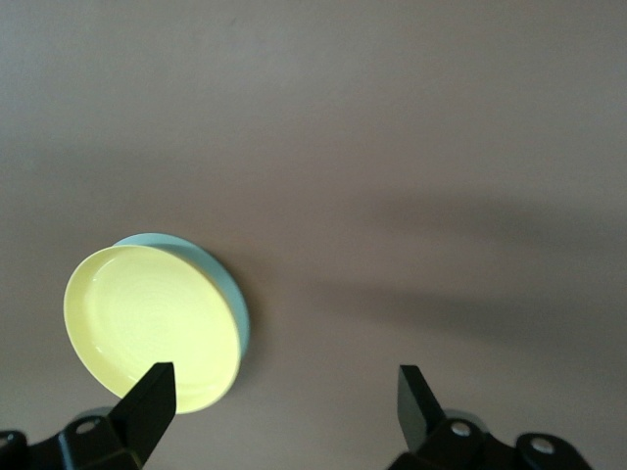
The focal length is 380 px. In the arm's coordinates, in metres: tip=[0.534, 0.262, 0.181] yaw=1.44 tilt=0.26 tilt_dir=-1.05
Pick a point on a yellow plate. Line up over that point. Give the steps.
Yellow plate: pixel (147, 323)
Going straight down, the gripper lands at: (344, 248)
Offset right in the image ≈ -0.189 m
Offset up in the image ≈ -0.078 m
Image right, in the arm's axes = (cos(yaw), sin(yaw)) = (cos(1.44), sin(1.44)) = (0.130, 0.991)
Image up, in the arm's axes = (-sin(yaw), cos(yaw)) = (-0.991, 0.130)
Move = offset right × image right + offset up × image up = -0.189 × (0.130, 0.991) + (-0.078) × (-0.991, 0.130) = (0.053, -0.197) m
Goal = tip + move = (0.534, 0.262) + (0.053, -0.197) = (0.587, 0.065) m
Length of the move = √(0.053² + (-0.197)²) = 0.204 m
Lined up to begin with (within 0.02 m)? 0.204 ≥ 0.02, so no
